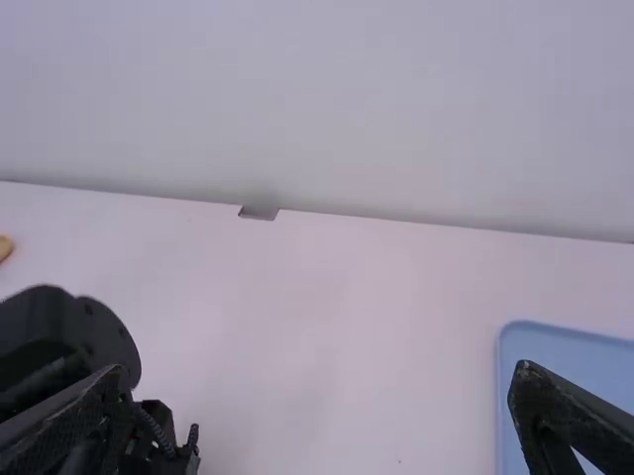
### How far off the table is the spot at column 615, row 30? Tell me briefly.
It's 265 millimeters up.

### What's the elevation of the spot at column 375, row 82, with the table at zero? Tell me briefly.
It's 205 millimeters up.

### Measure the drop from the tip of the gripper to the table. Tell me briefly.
The tips are 305 millimeters up.

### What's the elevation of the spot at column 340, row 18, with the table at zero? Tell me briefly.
Its height is 279 millimeters.

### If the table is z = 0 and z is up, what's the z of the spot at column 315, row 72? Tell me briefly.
It's 216 millimeters up.

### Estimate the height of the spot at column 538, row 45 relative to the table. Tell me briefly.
It's 251 millimeters up.

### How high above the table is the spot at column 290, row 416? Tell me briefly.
It's 0 millimeters up.

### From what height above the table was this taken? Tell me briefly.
The camera is at 394 millimeters.

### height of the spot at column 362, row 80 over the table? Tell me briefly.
It's 207 millimeters up.

